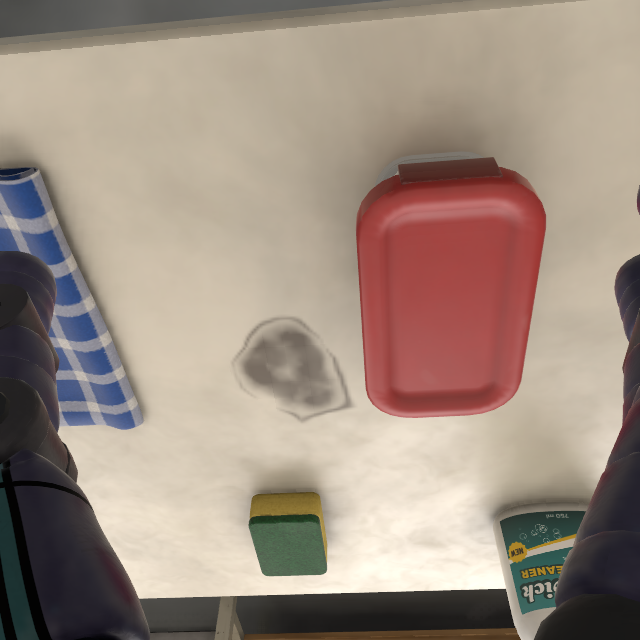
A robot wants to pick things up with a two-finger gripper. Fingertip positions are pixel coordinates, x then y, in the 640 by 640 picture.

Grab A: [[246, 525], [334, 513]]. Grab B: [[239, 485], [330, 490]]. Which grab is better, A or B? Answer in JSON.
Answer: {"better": "A", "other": "slips"}

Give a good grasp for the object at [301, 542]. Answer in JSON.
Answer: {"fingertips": [[247, 528], [335, 525]]}

